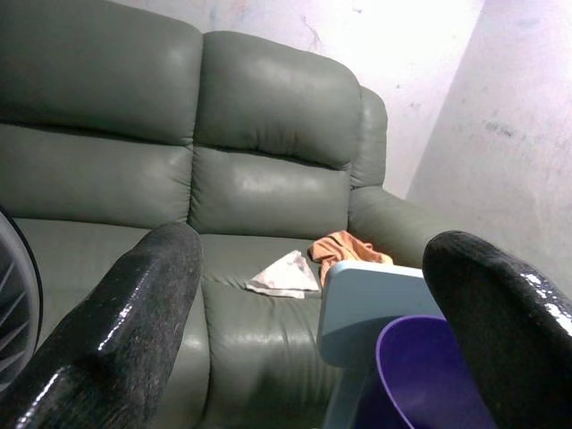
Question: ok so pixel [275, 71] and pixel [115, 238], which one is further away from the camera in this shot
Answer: Pixel [275, 71] is farther.

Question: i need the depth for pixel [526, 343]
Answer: 6.3 centimetres, roughly.

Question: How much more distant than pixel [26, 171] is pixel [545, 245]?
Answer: Approximately 28.1 centimetres.

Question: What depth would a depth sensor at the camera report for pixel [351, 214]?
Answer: Roughly 115.8 centimetres.

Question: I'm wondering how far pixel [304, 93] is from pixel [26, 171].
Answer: Looks like 73.1 centimetres.

